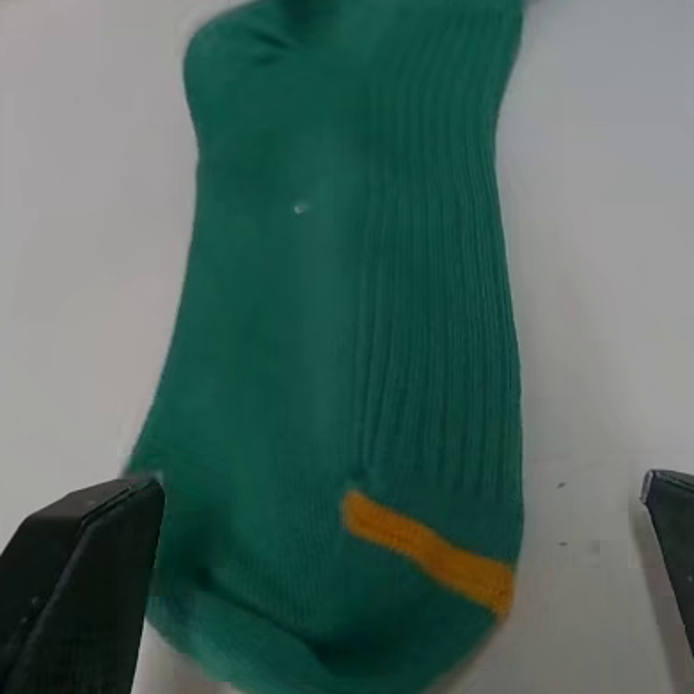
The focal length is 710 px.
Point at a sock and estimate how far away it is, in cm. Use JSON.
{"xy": [331, 435], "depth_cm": 11.2}
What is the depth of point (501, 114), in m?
0.164
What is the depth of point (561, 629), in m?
0.101
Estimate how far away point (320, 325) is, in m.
0.127
